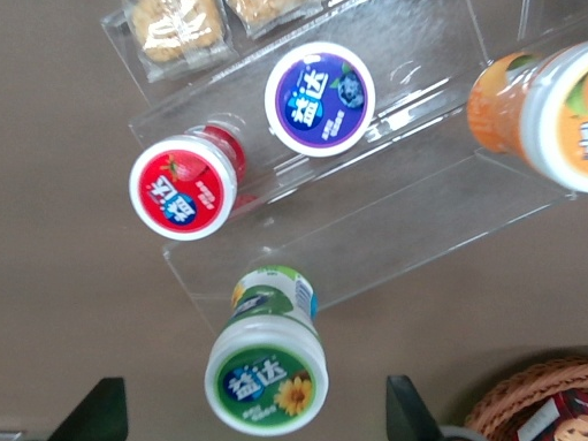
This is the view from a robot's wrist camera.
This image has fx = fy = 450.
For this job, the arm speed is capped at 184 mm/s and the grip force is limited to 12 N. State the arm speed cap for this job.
184 mm/s
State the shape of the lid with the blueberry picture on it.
Round
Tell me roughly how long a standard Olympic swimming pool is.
A standard Olympic swimming pool is 50 metres long.
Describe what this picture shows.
Several small white-capped containers with colorful labels sit on and around a clear plastic tray on a brownish surface, with wrapped biscuits and part of a woven basket at the edges.
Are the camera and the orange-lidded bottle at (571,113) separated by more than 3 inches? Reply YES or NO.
YES
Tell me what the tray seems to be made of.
Clear plastic
